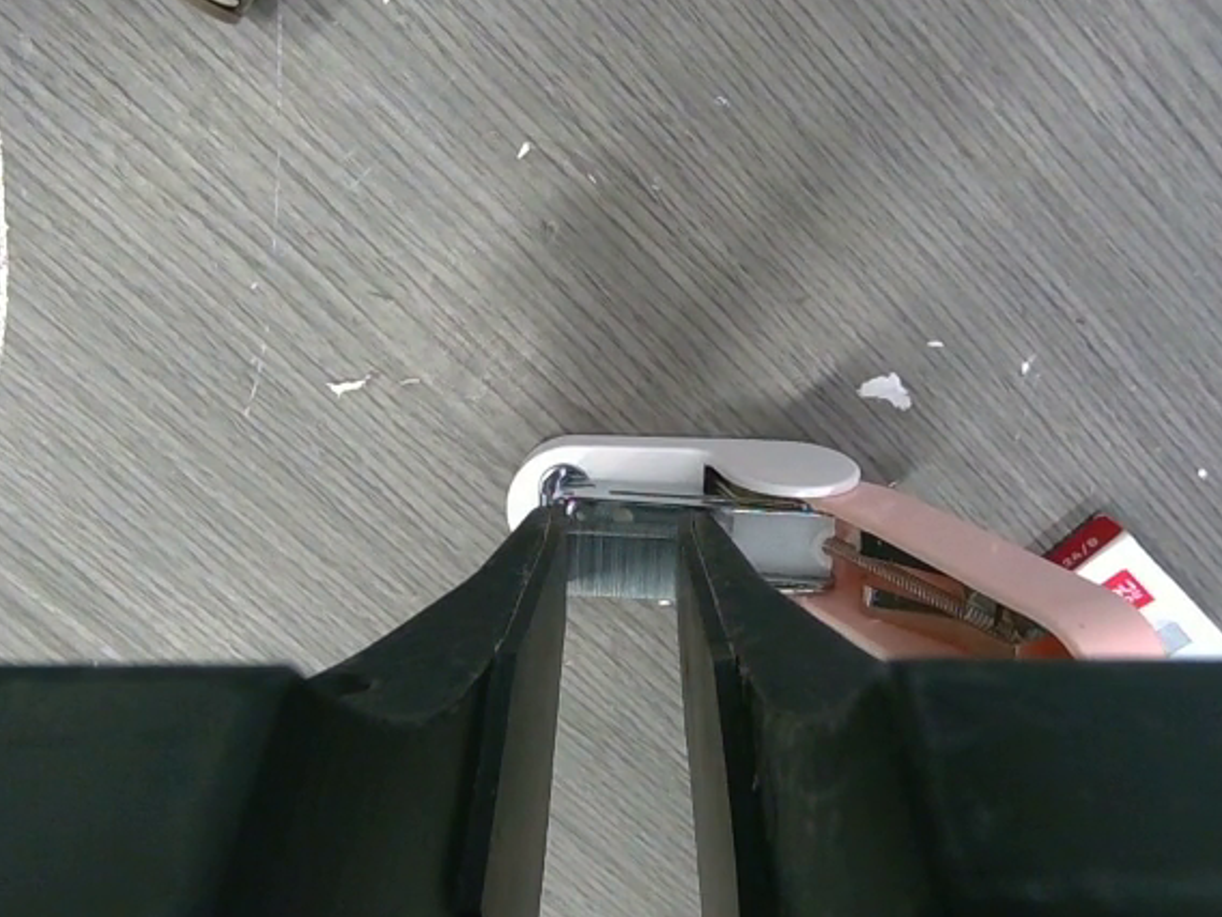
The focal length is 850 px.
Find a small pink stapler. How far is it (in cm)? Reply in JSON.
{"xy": [896, 573], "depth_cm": 14.0}
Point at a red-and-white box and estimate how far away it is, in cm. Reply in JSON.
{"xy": [1102, 552], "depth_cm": 16.3}
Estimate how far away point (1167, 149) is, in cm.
15.2
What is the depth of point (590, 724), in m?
0.19
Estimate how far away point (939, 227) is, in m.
0.16
